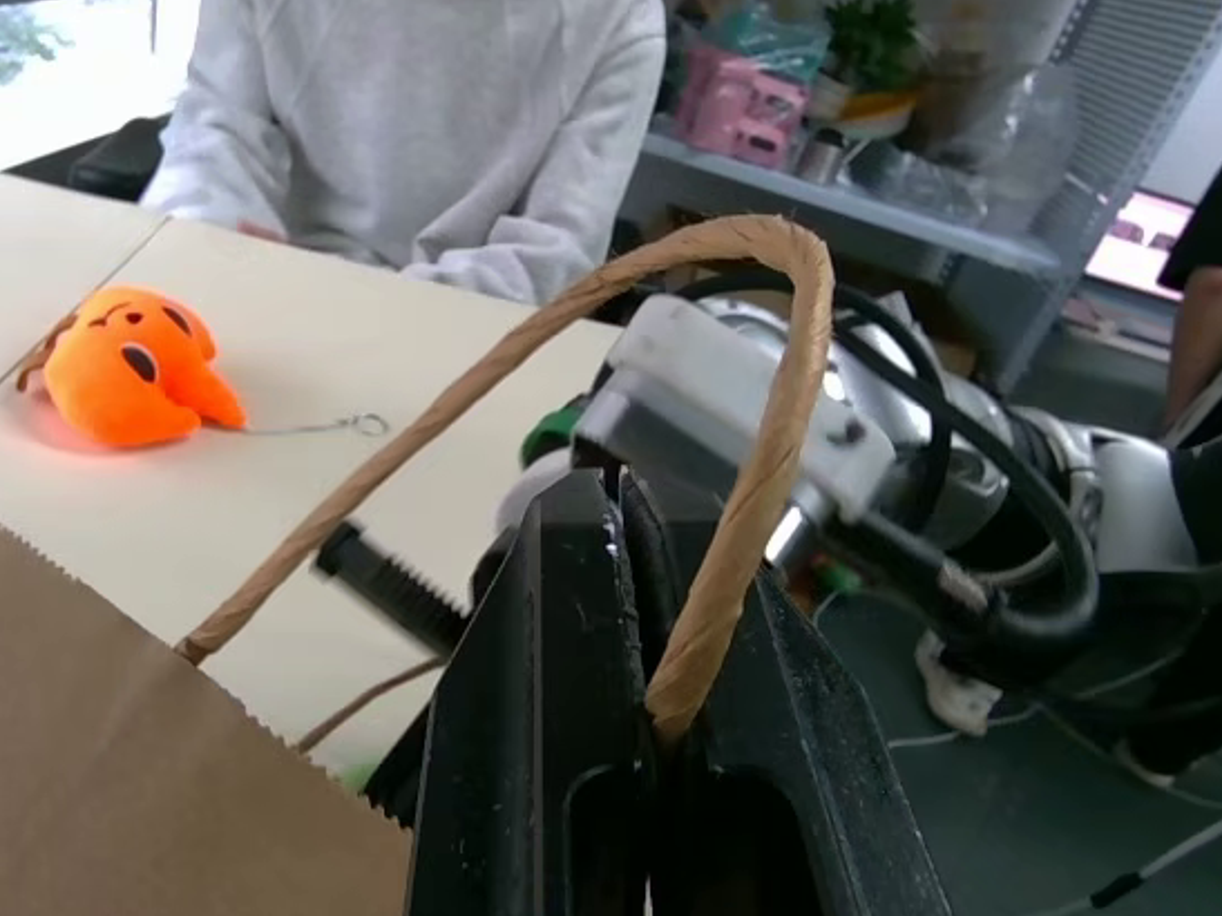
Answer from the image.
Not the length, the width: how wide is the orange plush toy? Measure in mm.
Around 79 mm, I'd say.

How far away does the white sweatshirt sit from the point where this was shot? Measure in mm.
About 832 mm from the camera.

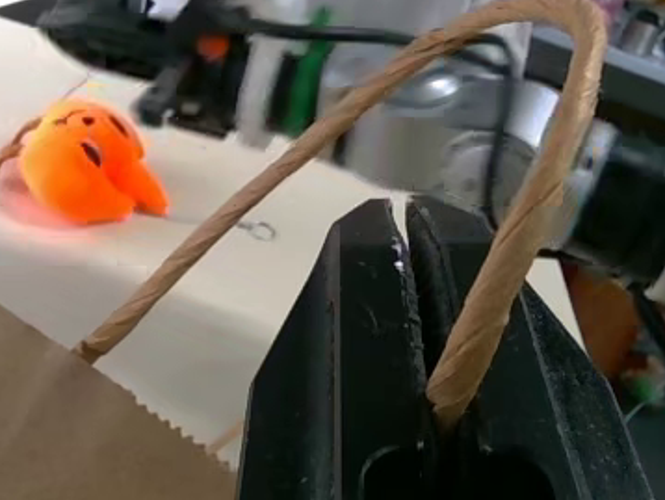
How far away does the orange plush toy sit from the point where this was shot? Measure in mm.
About 422 mm from the camera.

